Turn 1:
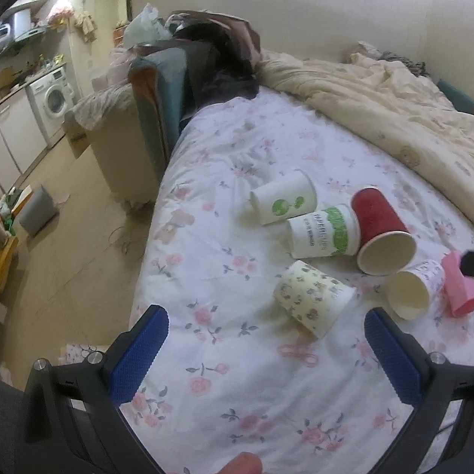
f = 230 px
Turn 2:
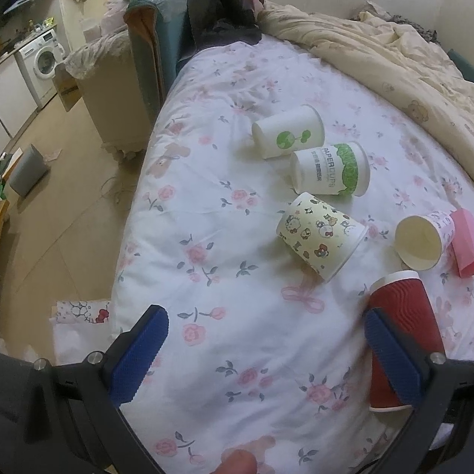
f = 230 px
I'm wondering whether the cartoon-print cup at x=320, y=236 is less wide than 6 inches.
yes
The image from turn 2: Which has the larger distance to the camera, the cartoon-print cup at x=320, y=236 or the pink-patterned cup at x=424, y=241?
the pink-patterned cup
